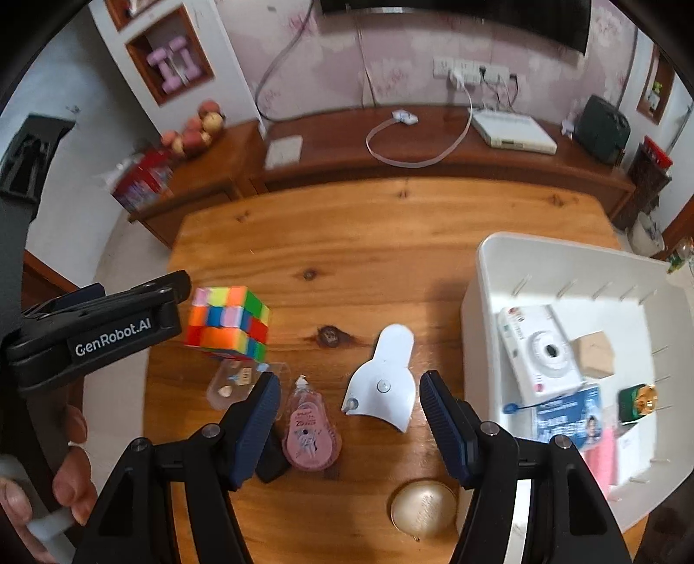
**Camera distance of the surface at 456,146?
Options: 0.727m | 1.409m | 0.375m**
0.727m

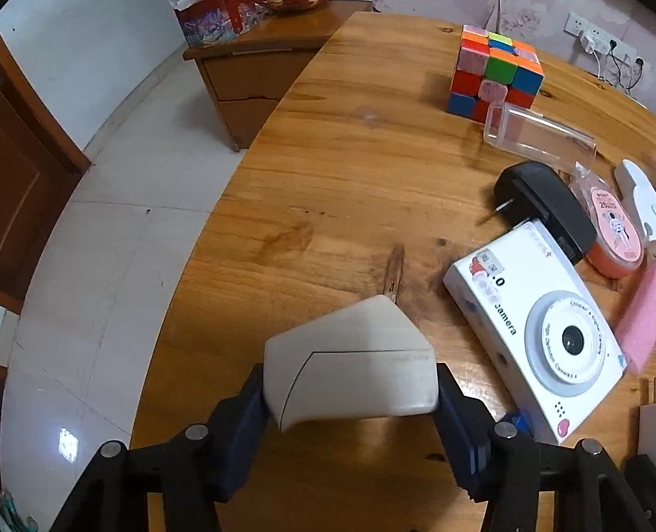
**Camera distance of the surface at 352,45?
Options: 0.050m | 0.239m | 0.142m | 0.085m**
0.239m

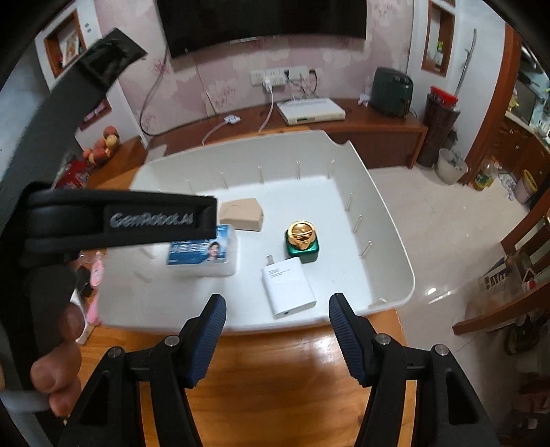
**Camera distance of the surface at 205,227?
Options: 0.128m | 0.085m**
0.085m

